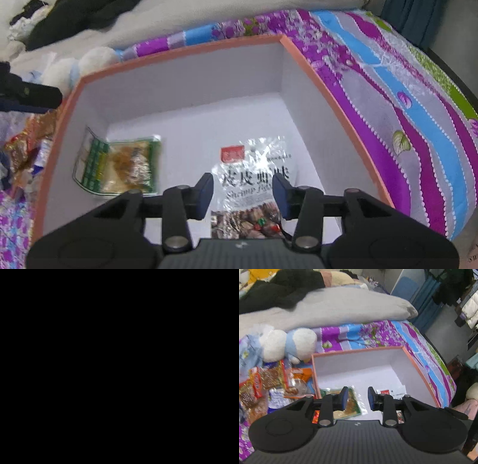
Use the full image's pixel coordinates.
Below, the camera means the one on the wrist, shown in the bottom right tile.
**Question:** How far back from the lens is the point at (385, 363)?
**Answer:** 451 millimetres

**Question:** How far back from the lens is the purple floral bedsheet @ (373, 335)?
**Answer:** 562 millimetres

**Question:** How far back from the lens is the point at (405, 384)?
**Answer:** 416 millimetres

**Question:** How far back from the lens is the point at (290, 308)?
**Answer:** 442 millimetres

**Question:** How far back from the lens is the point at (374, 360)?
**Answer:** 403 millimetres

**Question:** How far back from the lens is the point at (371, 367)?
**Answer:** 432 millimetres

